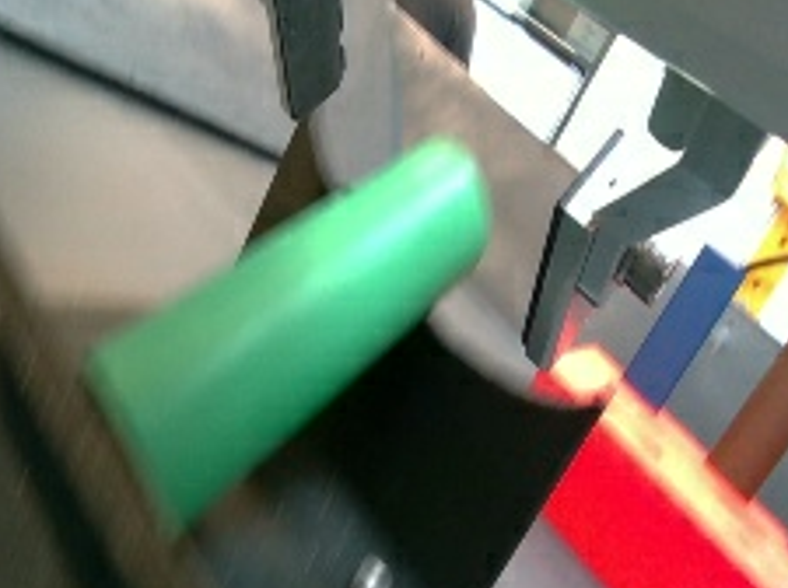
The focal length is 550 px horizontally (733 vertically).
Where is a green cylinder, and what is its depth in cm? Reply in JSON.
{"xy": [197, 393], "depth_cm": 10.0}
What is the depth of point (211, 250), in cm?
25.2
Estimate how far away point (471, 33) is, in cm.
159.7
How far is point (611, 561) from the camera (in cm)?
26.5
